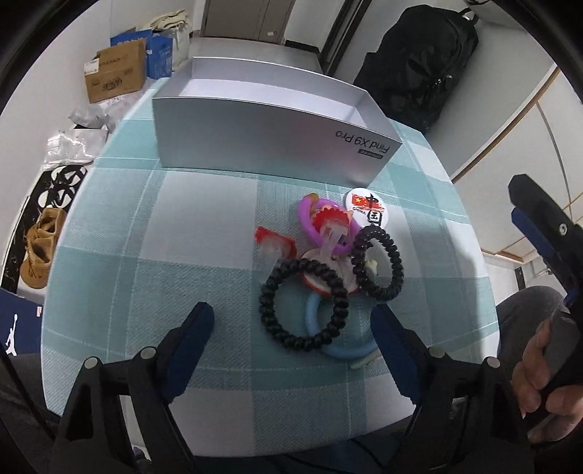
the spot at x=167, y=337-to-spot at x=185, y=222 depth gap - 6.1 centimetres.
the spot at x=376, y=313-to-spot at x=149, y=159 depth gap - 4.6 centimetres.
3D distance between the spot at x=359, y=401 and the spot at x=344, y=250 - 9.9 centimetres.
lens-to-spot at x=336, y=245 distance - 13.3 centimetres.
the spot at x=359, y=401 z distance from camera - 11.4 centimetres.
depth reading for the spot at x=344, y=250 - 13.6 centimetres.
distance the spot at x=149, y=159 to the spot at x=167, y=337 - 14.7 centimetres.
